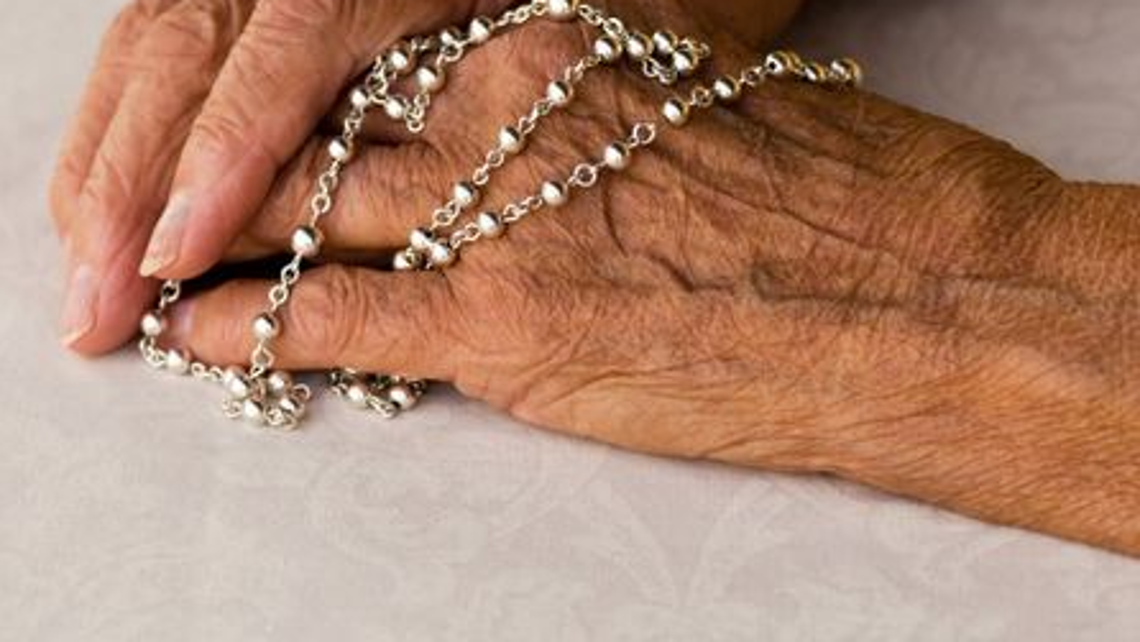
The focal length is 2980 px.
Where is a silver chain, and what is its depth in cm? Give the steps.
Location: (451, 218)
Opposite edges: (195, 377), (635, 29)
Size in the image = √((635 - 195)² + (377 - 29)²) = 561 px
Real size ≈ 12.0 cm
Depth = focal length × real size / size in the image = 2980 × 12.0 / 561 = 63.7 cm
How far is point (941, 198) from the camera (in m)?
0.62
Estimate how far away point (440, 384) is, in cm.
64.2
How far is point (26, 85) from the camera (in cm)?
72.2
